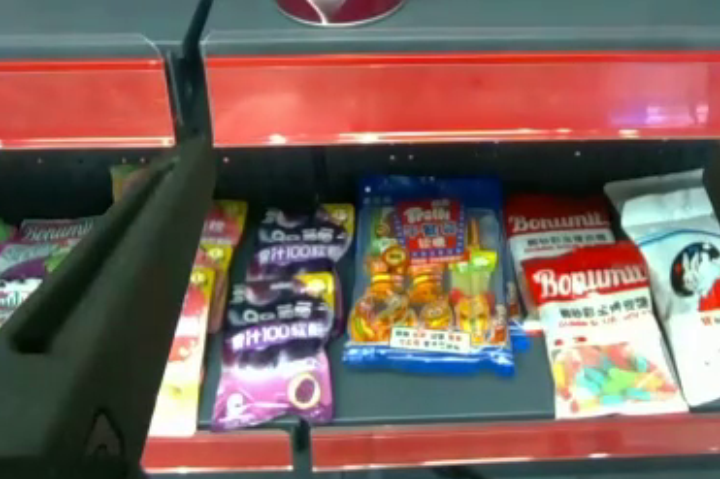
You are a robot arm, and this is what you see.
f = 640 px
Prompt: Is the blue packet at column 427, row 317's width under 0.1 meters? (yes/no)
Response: No.

